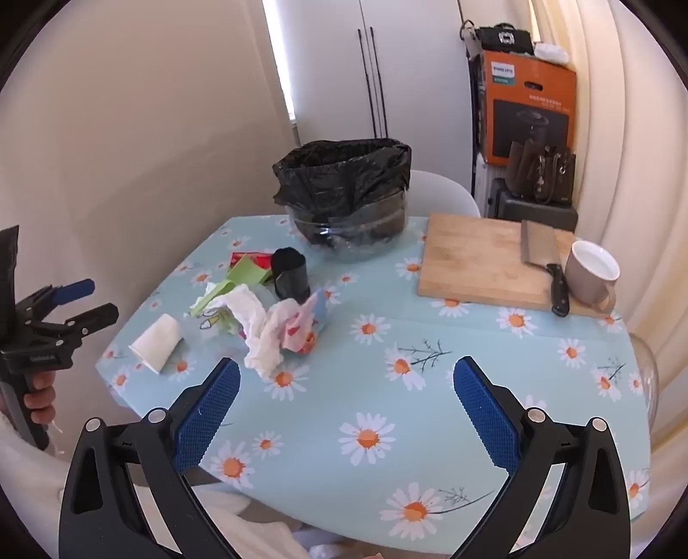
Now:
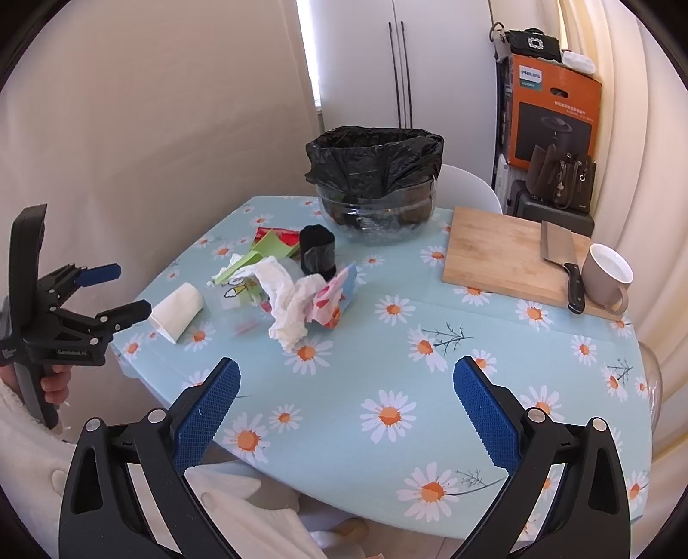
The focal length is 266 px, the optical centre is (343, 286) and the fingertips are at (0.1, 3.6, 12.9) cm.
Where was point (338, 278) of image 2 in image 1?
[308, 304]
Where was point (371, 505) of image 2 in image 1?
[356, 525]
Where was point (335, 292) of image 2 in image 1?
[306, 318]
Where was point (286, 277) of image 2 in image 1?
[258, 305]
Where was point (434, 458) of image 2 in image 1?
[415, 478]
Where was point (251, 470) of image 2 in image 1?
[239, 492]
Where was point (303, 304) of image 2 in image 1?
[276, 331]
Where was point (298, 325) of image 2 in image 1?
[273, 352]
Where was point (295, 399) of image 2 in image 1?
[275, 425]
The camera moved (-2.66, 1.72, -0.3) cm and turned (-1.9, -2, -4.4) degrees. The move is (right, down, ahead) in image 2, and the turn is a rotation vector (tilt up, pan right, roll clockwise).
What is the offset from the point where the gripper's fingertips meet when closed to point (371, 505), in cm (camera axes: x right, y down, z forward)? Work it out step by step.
Match in image 1: (356, 525)
Lens distortion: too large to triangulate
Estimated depth: about 18.6 cm
Right of the camera: about 2.7 cm
Down from the camera: about 20.8 cm
Offset = (right, down, depth) - fingertips = (2.7, 20.8, 18.6) - (0.1, 3.6, 12.9) = (2.6, 17.2, 5.7) cm
Is that point where the fingertips would close? no
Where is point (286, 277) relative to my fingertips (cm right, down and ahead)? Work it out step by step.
Match in image 1: (258, 305)
Lens distortion: too large to triangulate
Estimated depth: about 34.7 cm
Right of the camera = (x - centre x) * depth / focal length = (286 - 343) * 34.7 / 266 = -7.4 cm
Down from the camera = (y - centre y) * depth / focal length = (277 - 286) * 34.7 / 266 = -1.2 cm
Offset = (right, down, depth) - fingertips = (-7.4, -1.2, 34.7) - (0.1, 3.6, 12.9) = (-7.5, -4.8, 21.8) cm
Is that point where the fingertips would close? no
